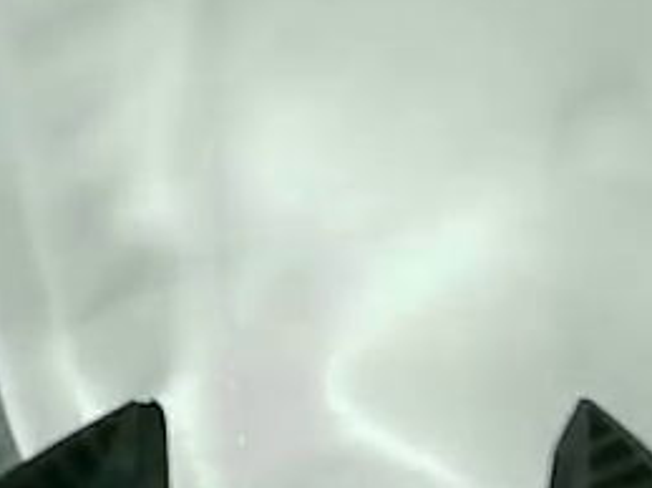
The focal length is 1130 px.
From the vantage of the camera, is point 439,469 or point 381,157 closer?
point 381,157

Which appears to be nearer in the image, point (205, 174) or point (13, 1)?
point (13, 1)

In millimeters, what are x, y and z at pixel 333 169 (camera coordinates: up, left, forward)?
(9, -1, 131)

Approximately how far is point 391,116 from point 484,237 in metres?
0.024

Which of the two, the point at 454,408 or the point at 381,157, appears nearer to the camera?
the point at 381,157

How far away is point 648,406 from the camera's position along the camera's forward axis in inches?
6.84

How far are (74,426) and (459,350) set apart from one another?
0.053 m

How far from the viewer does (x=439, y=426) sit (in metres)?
0.167

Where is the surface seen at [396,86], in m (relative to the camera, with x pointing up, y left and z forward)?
(0.017, -0.008, 0.126)

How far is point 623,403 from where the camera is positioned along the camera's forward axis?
0.172m

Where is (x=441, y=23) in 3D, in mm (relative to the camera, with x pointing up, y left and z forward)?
(23, -12, 121)

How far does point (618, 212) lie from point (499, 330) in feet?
0.074

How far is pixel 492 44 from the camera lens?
12.5cm

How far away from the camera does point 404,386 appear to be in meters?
0.159

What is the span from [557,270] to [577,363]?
0.020 m

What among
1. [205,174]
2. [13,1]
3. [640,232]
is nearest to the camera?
[13,1]

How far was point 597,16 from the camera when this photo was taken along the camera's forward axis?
0.125 m

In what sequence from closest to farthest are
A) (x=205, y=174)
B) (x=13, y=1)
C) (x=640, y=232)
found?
(x=13, y=1) < (x=205, y=174) < (x=640, y=232)

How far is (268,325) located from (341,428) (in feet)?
0.082

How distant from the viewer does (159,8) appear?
112 millimetres

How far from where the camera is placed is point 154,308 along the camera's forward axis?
5.48 inches

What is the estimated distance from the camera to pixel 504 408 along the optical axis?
0.548ft

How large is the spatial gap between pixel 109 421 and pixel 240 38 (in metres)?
0.043
